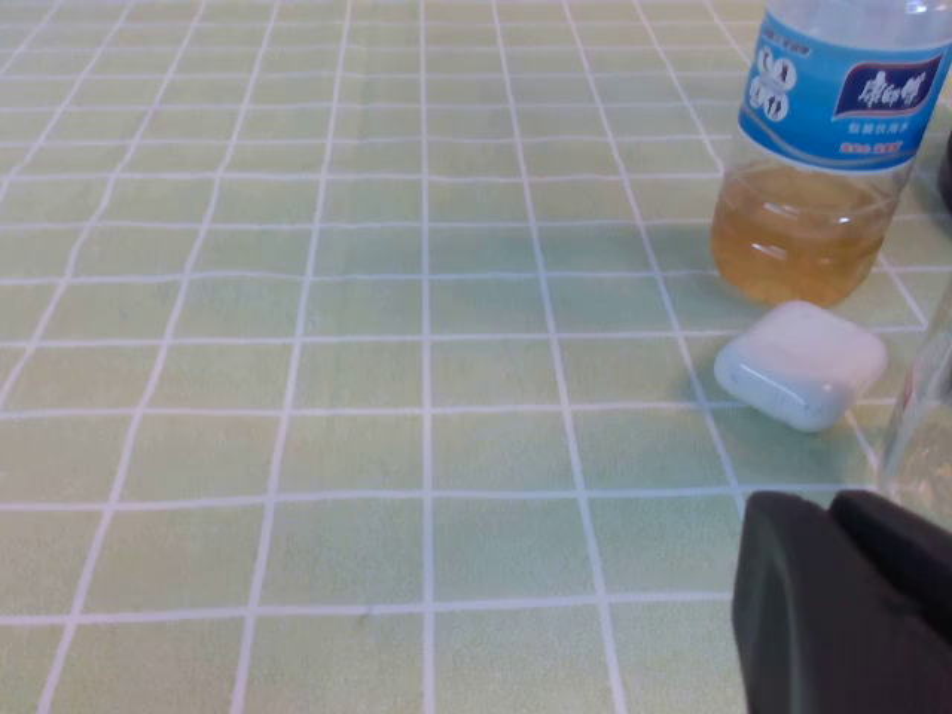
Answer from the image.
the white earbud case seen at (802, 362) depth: 30.1cm
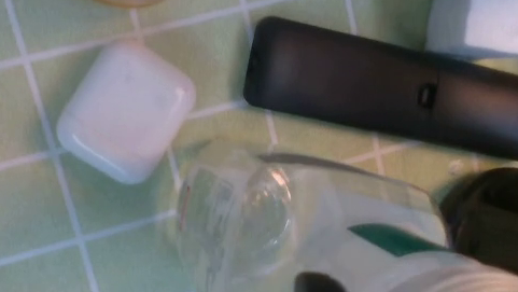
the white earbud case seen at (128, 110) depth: 26.1cm
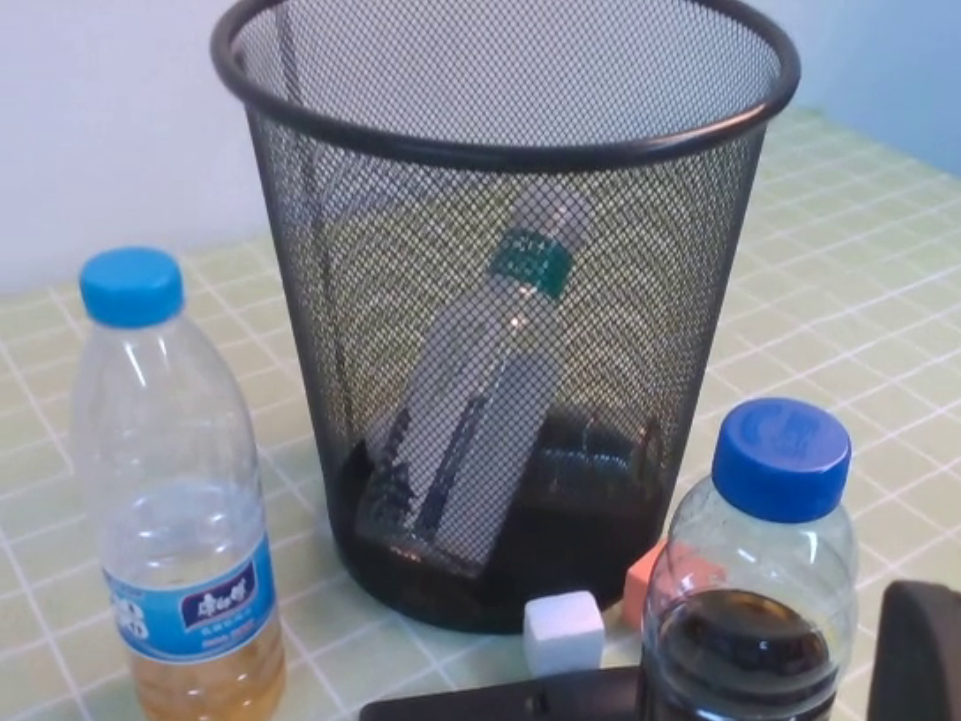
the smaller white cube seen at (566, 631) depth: 48.6cm
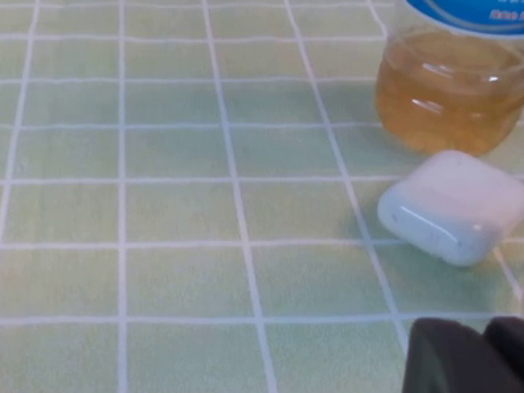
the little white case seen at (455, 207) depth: 30.0cm
